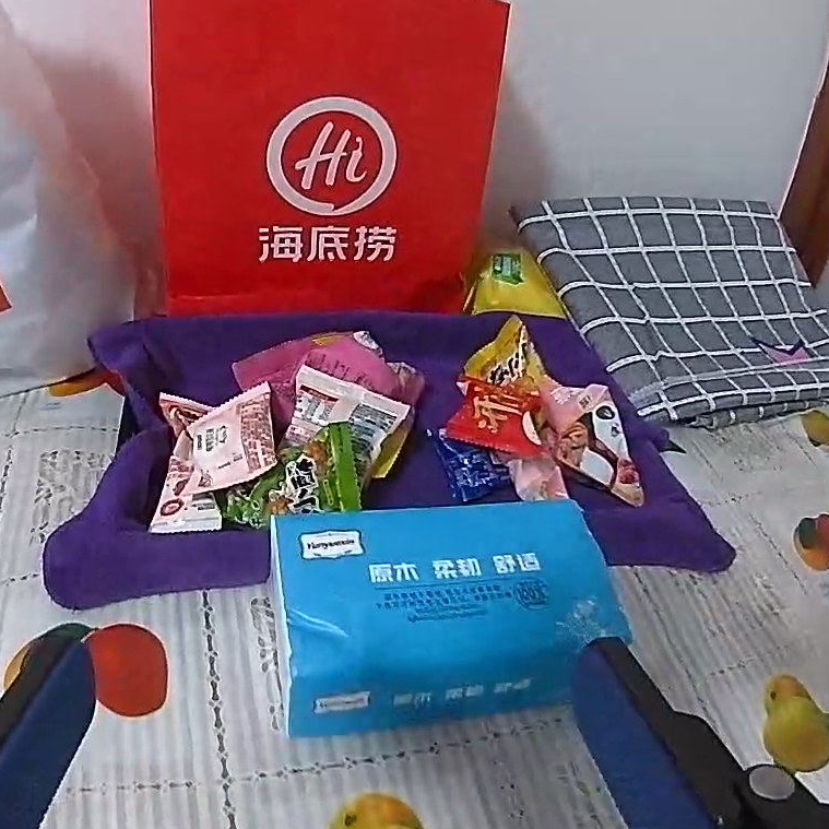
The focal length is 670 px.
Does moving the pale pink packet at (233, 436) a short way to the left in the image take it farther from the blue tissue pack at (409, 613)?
yes
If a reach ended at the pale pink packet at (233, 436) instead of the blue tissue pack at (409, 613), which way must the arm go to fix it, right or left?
right
